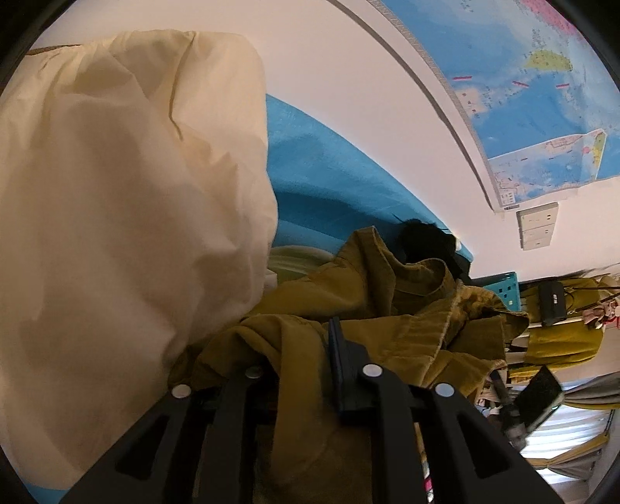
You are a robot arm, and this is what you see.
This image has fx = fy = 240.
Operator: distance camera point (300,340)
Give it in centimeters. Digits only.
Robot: 9
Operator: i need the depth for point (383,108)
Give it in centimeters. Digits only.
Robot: 16
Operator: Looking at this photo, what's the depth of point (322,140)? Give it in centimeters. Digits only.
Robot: 19
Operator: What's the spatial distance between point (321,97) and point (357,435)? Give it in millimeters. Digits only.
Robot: 209
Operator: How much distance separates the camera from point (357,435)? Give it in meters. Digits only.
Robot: 0.07
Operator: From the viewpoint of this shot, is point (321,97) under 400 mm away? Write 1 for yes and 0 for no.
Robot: 1
